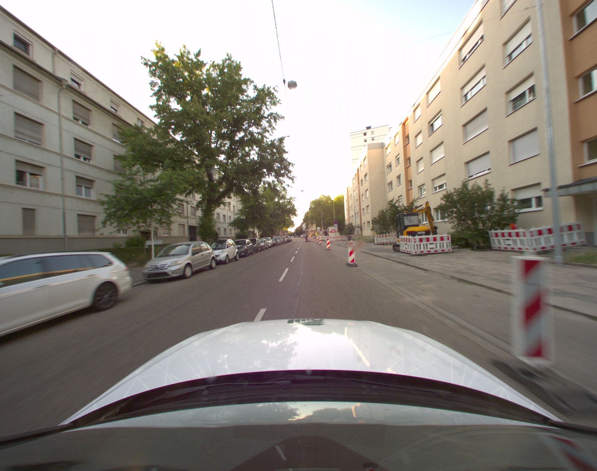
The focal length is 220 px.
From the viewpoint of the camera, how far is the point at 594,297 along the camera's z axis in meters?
4.26

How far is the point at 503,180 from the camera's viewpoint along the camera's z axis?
13254 mm

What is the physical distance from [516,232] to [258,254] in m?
17.5

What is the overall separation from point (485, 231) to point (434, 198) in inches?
393

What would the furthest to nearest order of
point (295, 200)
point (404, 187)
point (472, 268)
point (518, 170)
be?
1. point (295, 200)
2. point (404, 187)
3. point (518, 170)
4. point (472, 268)

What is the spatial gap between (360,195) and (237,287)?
41.7 m

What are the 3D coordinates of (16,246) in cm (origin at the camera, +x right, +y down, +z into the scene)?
(-1768, 73, 1378)

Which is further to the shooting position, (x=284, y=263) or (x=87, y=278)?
(x=284, y=263)

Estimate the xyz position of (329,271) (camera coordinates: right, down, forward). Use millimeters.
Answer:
(1148, 1557, 9441)

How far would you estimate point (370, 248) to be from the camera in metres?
19.8

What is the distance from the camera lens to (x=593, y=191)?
8.62m

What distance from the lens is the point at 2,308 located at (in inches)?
136

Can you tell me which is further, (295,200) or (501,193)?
(295,200)

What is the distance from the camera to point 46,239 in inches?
606

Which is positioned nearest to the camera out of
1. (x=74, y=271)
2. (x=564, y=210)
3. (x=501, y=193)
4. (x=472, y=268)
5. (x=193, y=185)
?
(x=74, y=271)

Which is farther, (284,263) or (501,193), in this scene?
(501,193)

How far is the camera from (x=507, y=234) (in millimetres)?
10811

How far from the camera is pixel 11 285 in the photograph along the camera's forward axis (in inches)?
139

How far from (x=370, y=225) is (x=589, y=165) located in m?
28.3

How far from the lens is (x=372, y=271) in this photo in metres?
9.07

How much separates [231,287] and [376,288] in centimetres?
430

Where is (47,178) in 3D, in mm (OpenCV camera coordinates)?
(-17929, -3889, 15675)

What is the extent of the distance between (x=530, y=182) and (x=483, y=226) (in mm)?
4079
